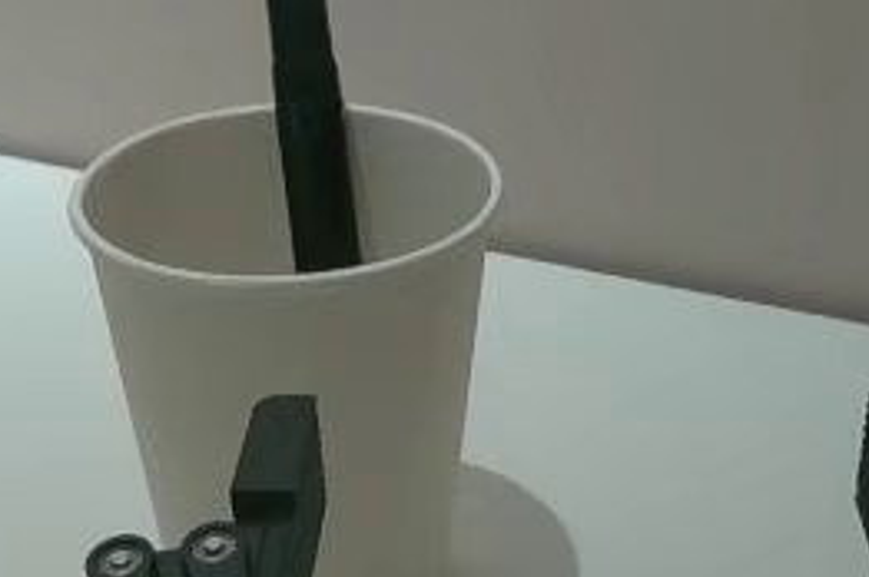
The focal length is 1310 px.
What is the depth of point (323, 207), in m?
0.298
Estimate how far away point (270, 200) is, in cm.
31.3
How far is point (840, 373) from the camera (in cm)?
42.0
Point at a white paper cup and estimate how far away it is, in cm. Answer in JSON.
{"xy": [220, 329], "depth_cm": 24.1}
